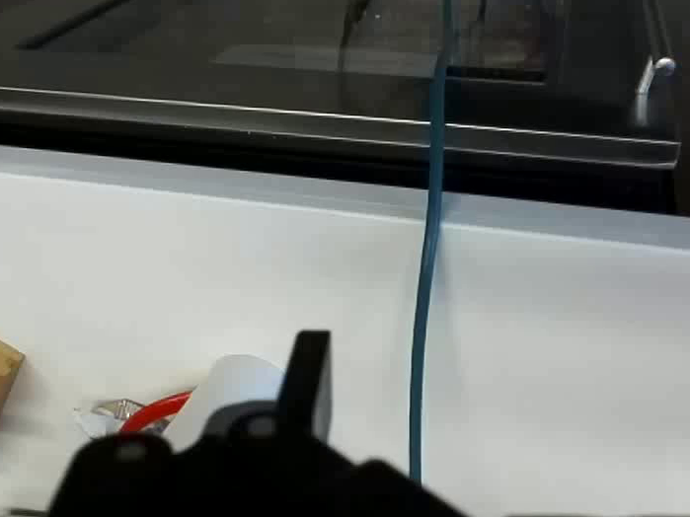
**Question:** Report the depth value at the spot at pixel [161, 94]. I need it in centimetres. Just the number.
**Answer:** 53.6

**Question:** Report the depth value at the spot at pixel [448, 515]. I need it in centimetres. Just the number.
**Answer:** 8.7

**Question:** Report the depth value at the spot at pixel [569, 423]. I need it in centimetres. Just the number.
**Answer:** 50.8

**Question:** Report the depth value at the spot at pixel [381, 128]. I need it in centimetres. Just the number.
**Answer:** 48.7

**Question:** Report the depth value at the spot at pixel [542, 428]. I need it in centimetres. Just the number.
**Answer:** 51.8

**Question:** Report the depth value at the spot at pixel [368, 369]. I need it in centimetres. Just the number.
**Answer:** 53.4

